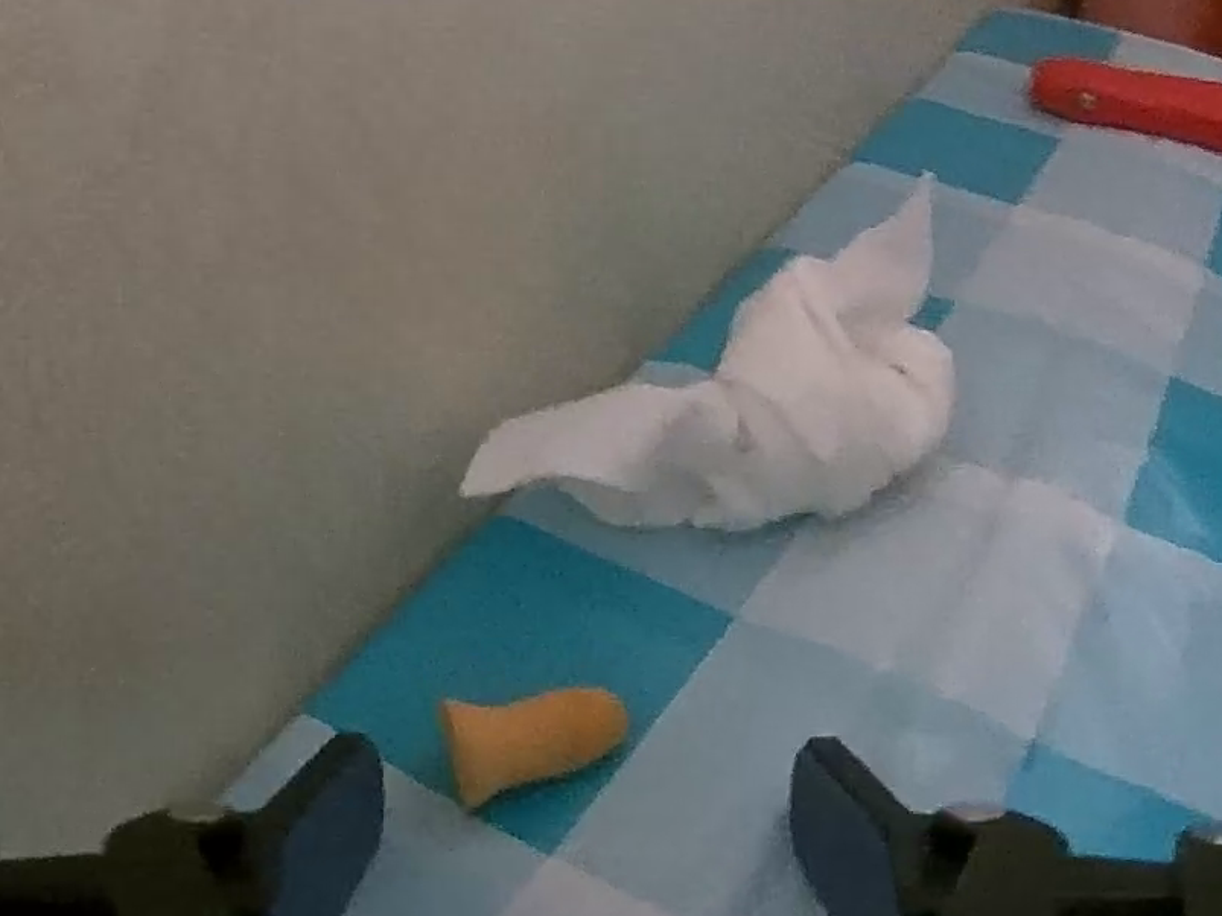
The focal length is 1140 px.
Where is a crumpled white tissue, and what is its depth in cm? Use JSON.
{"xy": [757, 399], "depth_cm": 19.7}
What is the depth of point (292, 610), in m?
0.180
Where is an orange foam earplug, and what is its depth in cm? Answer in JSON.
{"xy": [536, 741], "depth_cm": 16.8}
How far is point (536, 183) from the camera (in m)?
0.197
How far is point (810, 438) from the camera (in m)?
0.198
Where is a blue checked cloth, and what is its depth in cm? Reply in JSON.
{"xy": [1091, 627], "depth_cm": 18.7}
